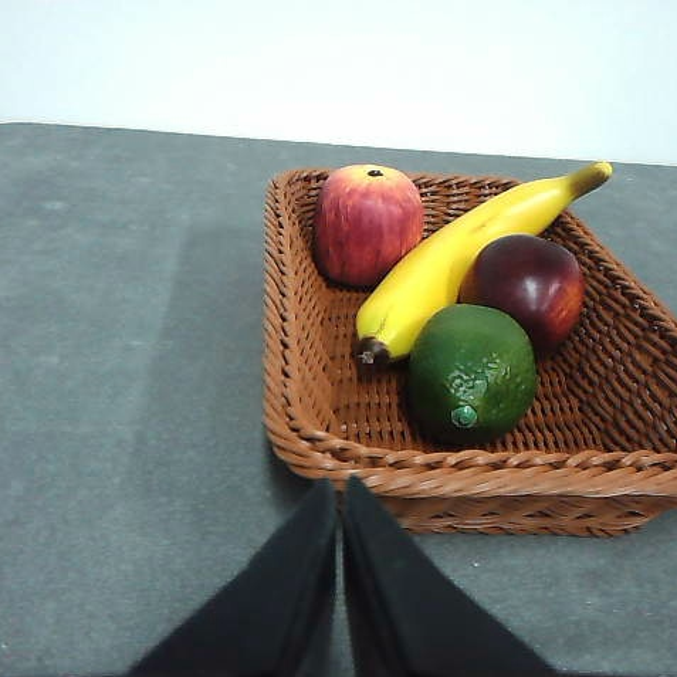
In image pixel coordinates, with x growing rightward, does the red apple have a larger x value than the dark reddish-purple fruit seen at column 532, row 284?
no
To carry the banana over to the red apple, should the arm head toward the left side of the frame?
yes
Bucketing x into two bins where bin 0 is the left half, which does the dark green avocado fall in, column 0 or column 1?
column 1
